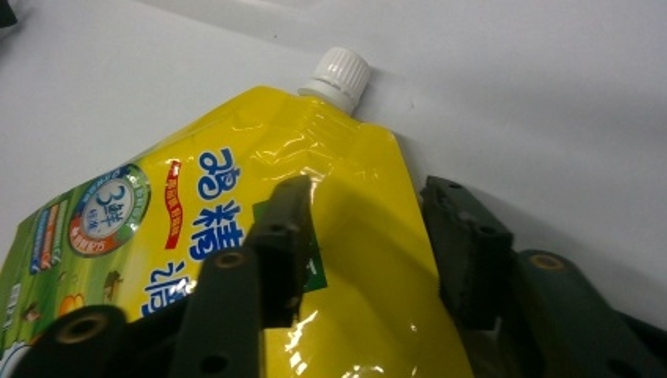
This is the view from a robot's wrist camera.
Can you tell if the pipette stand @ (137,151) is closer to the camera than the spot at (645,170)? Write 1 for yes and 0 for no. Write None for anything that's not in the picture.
None
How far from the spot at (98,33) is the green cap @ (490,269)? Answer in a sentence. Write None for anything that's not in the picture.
None
